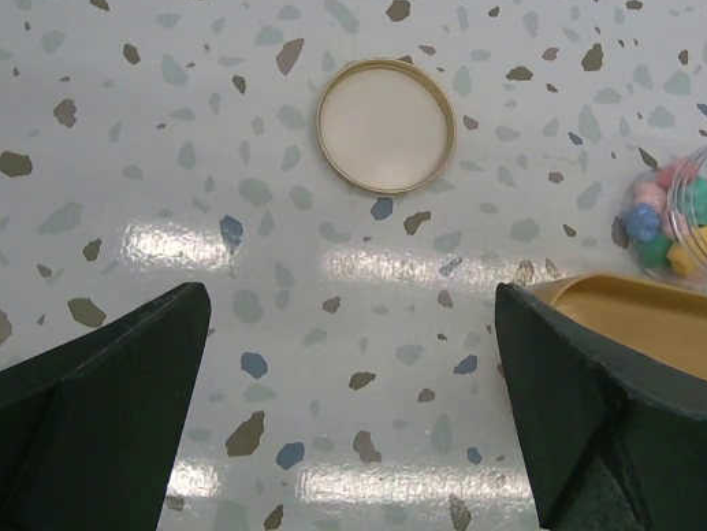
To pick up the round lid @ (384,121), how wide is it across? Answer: 8.5 cm
